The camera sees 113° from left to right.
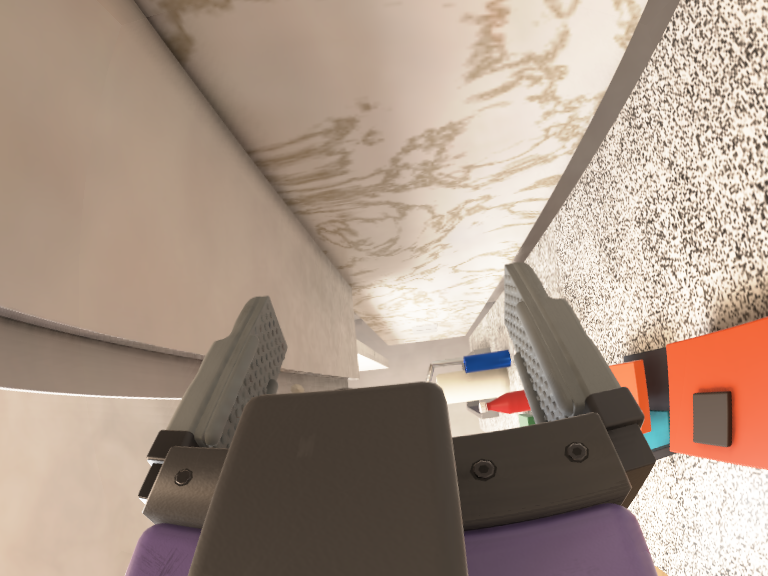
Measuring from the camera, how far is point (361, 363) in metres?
2.059

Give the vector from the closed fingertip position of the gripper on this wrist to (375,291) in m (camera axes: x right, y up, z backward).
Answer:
(-0.030, -0.003, -1.107)

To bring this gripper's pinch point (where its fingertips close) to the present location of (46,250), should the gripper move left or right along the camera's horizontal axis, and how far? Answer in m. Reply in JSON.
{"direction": "left", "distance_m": 0.196}

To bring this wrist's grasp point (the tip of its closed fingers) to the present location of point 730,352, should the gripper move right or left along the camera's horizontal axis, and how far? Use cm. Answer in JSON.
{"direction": "right", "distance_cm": 27.0}

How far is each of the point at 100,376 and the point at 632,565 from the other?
29.6 centimetres

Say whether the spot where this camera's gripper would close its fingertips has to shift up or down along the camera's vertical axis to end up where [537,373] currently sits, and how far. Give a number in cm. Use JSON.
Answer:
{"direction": "down", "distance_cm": 1.8}

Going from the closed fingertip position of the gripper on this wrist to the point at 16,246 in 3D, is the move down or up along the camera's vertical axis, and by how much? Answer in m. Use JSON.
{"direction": "up", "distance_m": 0.031}

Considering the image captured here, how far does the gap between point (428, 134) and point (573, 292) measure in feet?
1.428

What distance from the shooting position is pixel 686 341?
0.281 metres

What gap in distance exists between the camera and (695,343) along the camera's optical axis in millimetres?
266

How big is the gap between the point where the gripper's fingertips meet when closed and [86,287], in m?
0.194

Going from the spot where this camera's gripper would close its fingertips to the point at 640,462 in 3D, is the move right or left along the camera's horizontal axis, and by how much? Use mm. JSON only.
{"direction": "right", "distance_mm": 52}

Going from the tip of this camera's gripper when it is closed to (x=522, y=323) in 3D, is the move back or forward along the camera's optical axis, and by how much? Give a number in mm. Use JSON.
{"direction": "back", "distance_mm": 41}

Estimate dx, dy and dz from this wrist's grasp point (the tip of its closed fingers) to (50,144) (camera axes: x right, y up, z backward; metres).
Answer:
(-0.205, 0.096, -0.005)

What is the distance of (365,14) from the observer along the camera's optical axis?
29.9cm

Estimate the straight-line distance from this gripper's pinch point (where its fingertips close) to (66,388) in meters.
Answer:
0.212

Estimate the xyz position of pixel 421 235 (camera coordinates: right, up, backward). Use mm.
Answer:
(82, 115, -846)

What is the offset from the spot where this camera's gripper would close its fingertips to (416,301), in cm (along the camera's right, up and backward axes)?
(12.1, -4.3, -131.2)

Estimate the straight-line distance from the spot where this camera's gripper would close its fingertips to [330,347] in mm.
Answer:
689

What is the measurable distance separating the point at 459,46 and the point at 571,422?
39.6 cm
